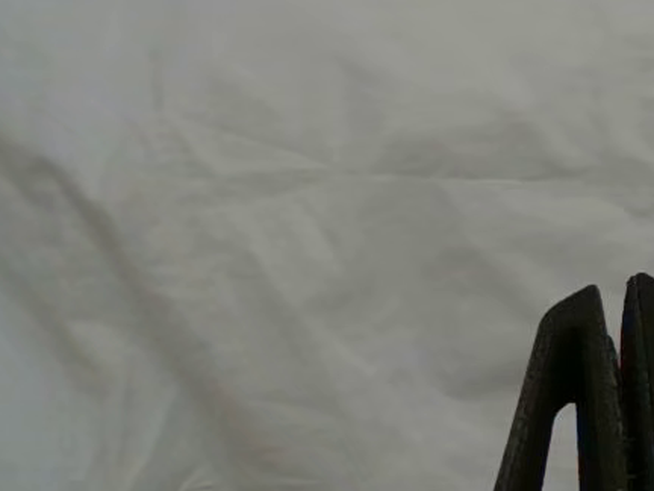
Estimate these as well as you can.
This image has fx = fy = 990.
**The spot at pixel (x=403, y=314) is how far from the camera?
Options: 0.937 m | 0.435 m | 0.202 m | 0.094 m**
0.435 m

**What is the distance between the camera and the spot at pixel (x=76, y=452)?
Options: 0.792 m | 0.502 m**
0.502 m

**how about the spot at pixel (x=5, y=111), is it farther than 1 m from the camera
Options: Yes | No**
No

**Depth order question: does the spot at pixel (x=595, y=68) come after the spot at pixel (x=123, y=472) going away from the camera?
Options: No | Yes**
No

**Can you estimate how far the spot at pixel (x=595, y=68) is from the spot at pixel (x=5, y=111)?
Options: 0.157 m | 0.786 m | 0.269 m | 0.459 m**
0.269 m

